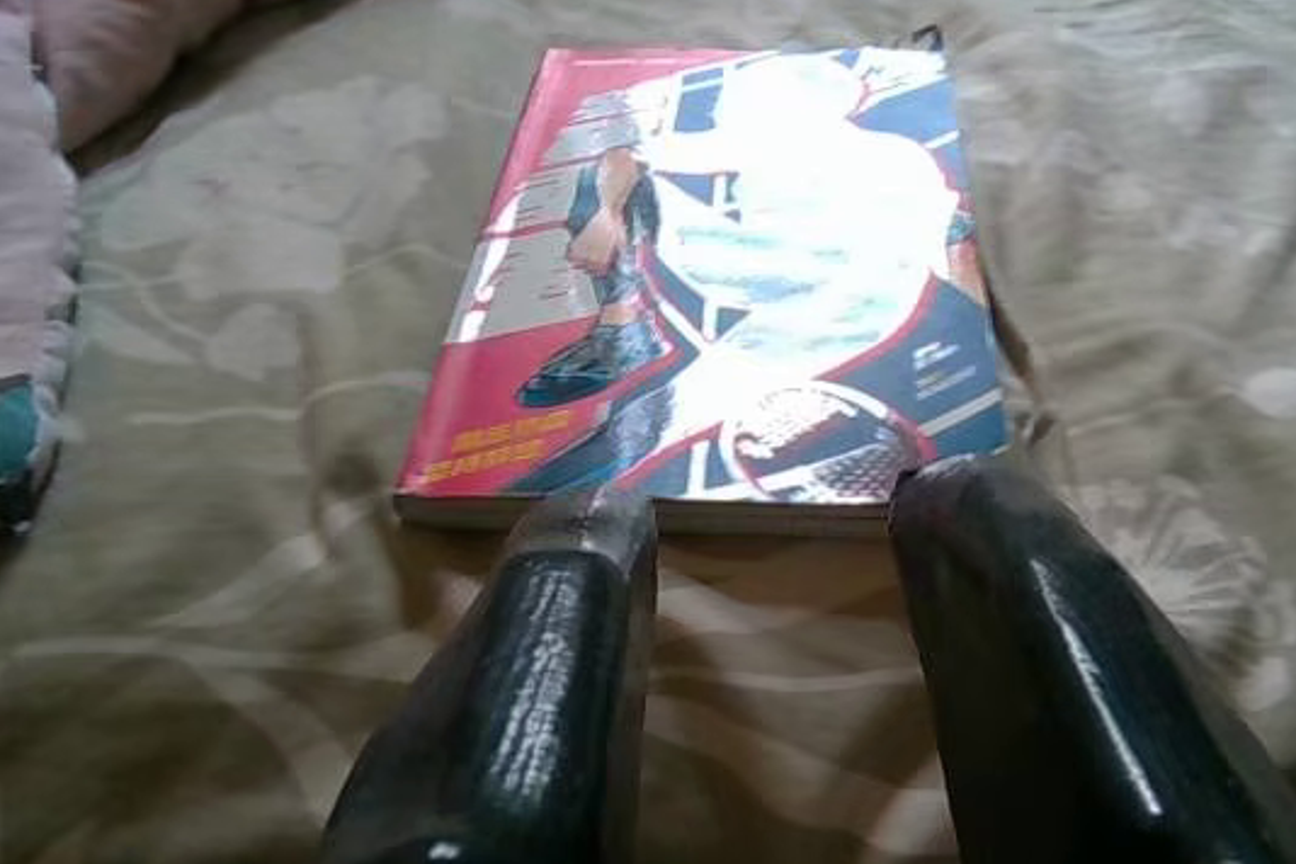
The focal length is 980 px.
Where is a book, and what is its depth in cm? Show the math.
Pixel: (722, 316)
Edge pixels: (462, 290), (984, 290)
Size in pixels = 984 - 462 = 522 px
Actual size ≈ 14.9 cm
Depth = focal length × actual size / size in pixels = 980 × 14.9 / 522 = 28.0 cm
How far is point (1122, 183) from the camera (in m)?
0.320
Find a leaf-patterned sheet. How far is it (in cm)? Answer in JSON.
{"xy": [1255, 132], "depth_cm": 33.5}
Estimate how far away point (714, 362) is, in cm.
26.0
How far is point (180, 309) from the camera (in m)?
0.287
